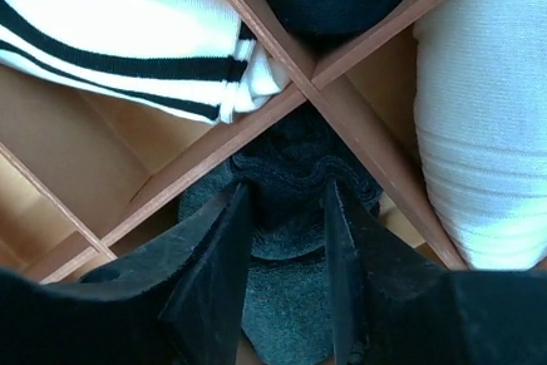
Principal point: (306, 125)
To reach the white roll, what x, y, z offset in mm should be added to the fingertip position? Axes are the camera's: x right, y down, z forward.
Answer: (58, -21, -33)
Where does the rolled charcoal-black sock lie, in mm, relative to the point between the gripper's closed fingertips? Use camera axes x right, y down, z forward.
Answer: (1, 45, 8)
